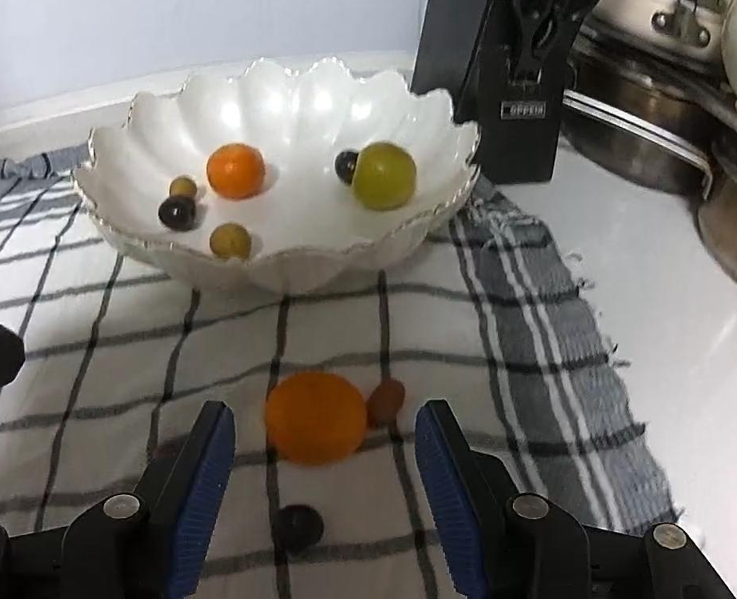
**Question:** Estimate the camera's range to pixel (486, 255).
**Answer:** Maybe 33.4 cm.

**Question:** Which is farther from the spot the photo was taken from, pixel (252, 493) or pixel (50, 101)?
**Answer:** Pixel (50, 101) is deeper.

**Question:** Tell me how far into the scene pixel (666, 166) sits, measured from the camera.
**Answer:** Depth: 39.5 cm.

